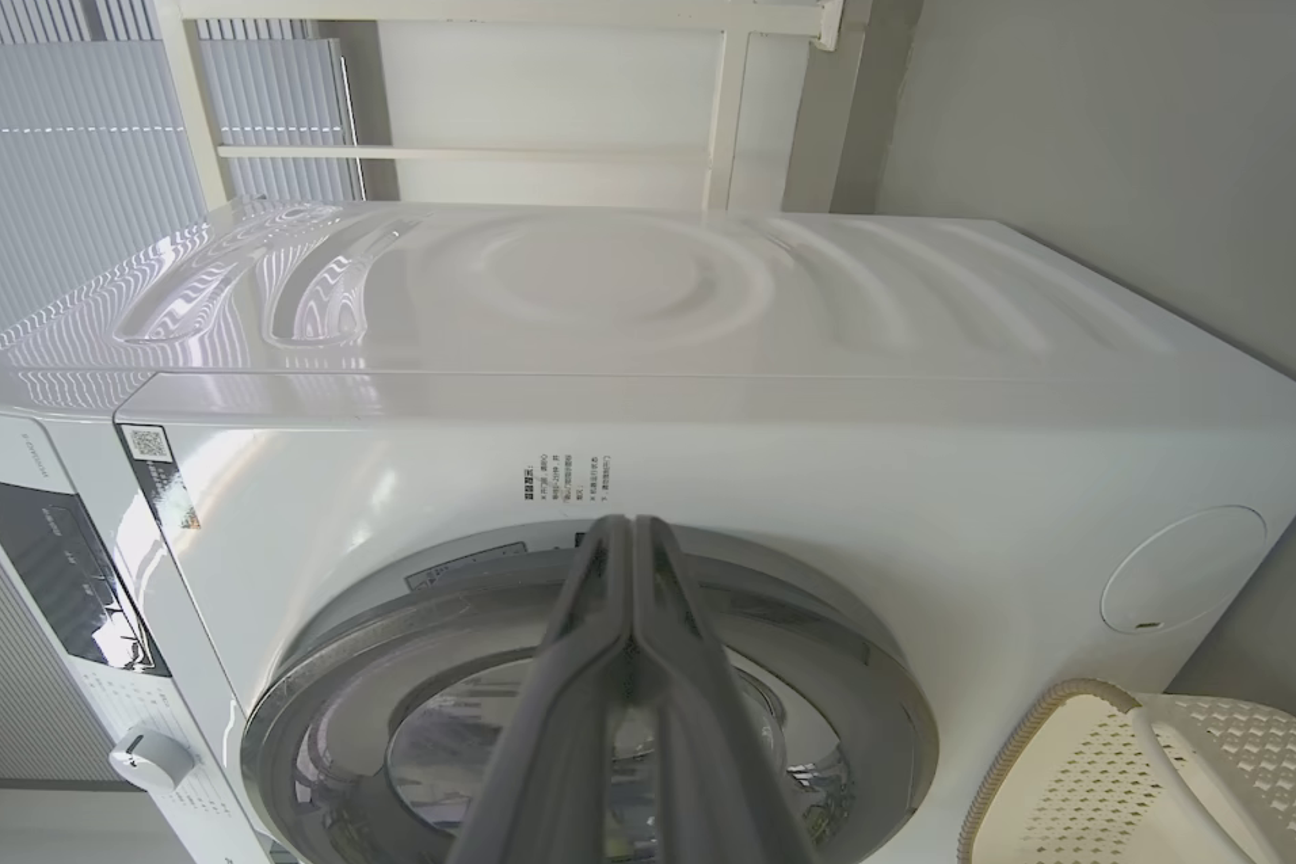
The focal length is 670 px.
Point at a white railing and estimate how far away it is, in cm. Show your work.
Position in the image: (735, 15)
Edge pixels: (171, 73), (743, 73)
Apparent size = 743 - 171 = 572 px
Physical size ≈ 75.1 cm
Depth = focal length × physical size / apparent size = 670 × 75.1 / 572 = 88.0 cm
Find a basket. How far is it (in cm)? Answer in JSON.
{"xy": [1157, 836], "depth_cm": 50.5}
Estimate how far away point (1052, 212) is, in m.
0.612
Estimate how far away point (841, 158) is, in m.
0.921
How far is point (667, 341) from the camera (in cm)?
36.9
